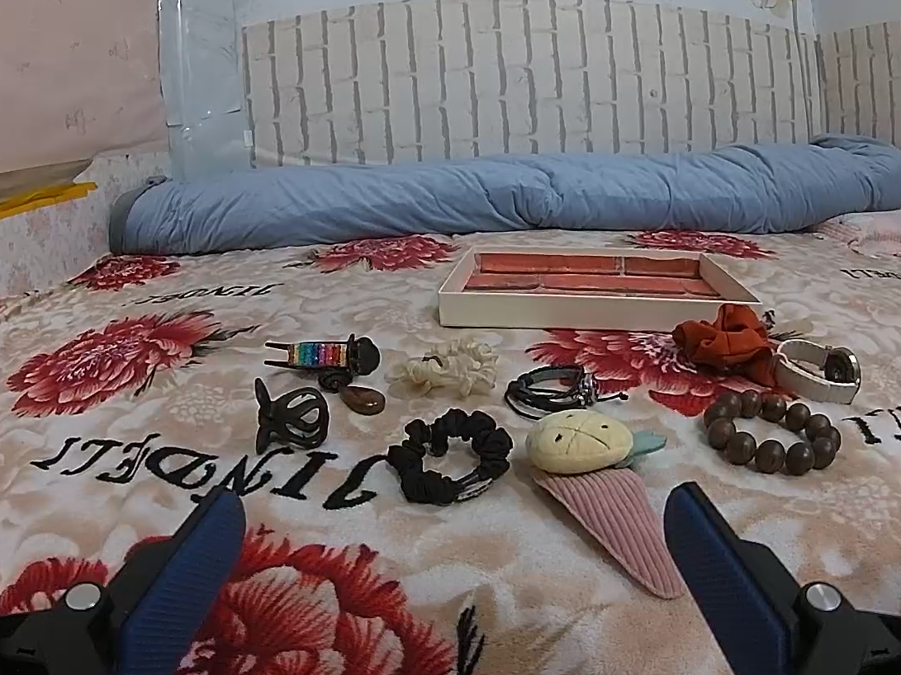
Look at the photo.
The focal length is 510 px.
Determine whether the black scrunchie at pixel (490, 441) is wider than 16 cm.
no
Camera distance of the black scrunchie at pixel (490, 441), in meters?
0.279 m
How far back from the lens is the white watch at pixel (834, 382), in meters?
0.314 m
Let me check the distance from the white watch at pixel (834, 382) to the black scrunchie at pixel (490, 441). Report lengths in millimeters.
279 mm
